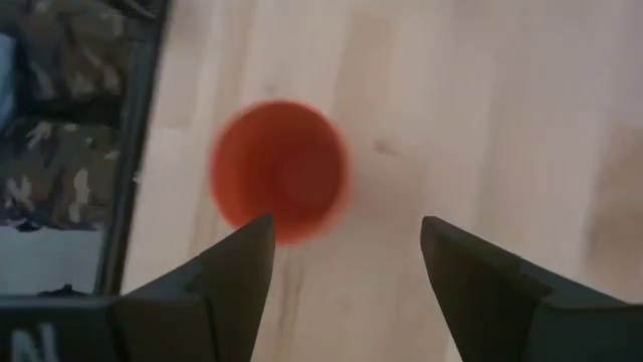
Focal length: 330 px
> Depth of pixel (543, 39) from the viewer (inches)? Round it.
11 inches
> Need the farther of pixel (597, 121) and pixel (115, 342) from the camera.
Pixel (597, 121)
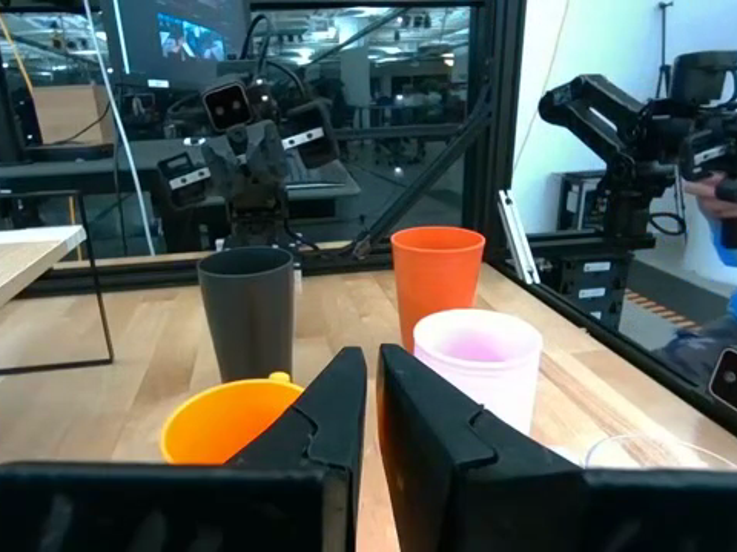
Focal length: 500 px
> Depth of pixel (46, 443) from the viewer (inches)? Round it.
15 inches
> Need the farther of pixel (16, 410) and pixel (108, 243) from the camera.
Pixel (108, 243)
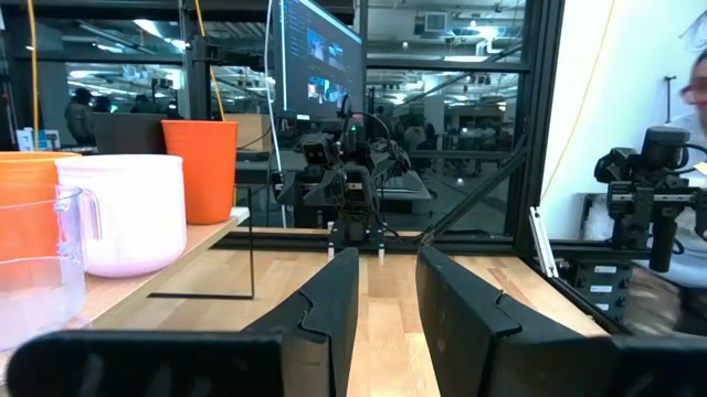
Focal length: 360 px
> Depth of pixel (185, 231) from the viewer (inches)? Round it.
13 inches
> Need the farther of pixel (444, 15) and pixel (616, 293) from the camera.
Pixel (444, 15)
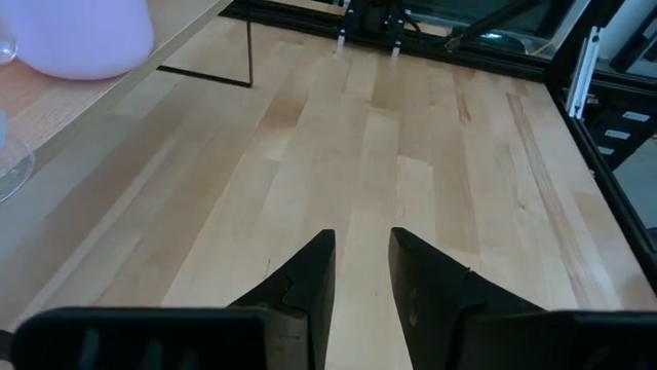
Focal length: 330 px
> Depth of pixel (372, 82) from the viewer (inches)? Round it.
22 inches
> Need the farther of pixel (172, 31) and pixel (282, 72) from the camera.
Pixel (282, 72)
